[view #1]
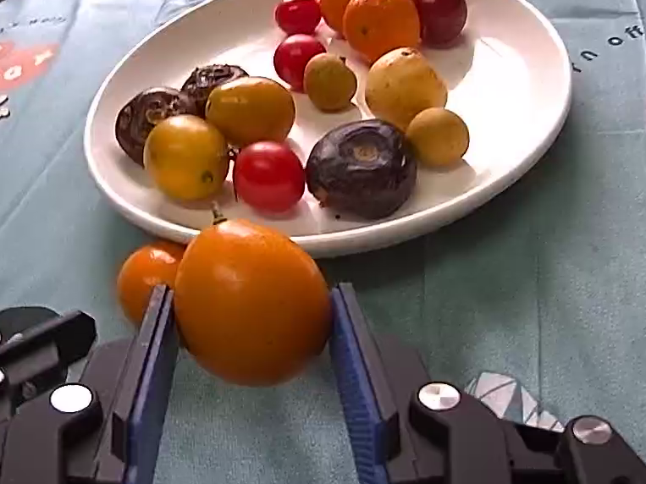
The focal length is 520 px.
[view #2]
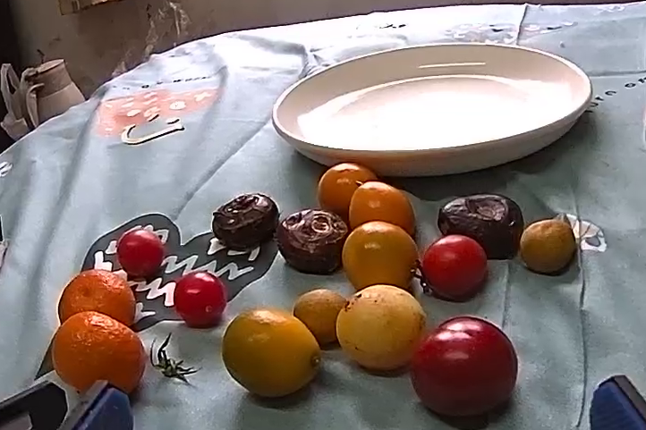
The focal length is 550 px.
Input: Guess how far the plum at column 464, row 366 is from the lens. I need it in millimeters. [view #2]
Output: 191 millimetres
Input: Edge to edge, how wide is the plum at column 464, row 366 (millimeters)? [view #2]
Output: 40 millimetres
